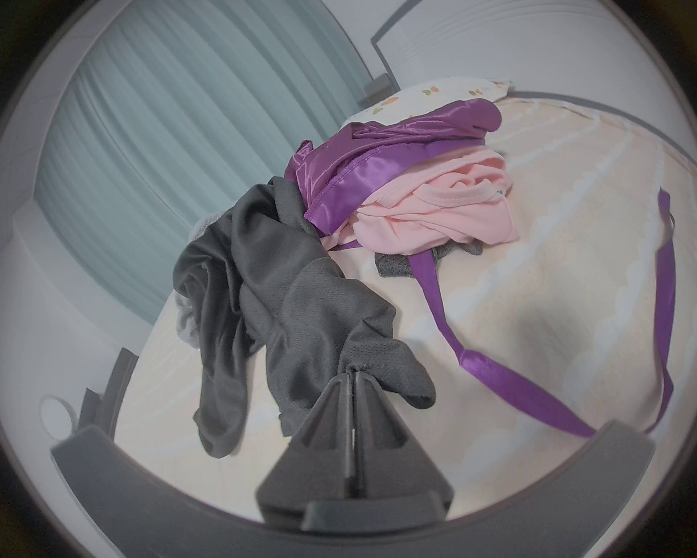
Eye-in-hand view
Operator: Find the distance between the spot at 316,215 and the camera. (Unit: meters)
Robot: 0.177
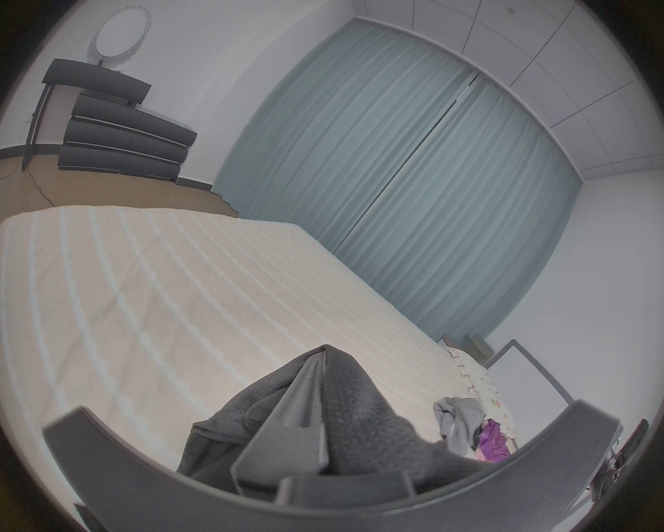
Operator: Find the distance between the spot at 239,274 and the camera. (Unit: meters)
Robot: 0.438
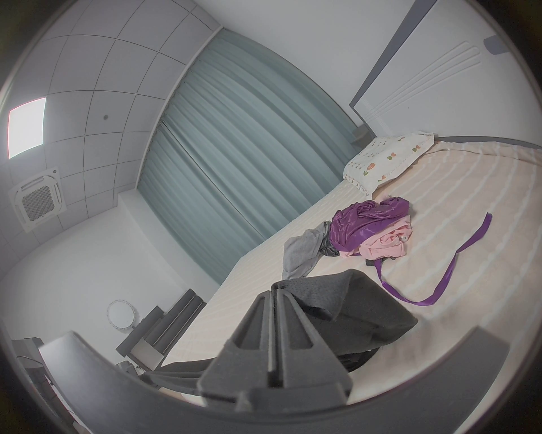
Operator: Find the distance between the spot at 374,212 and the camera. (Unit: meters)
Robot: 0.373
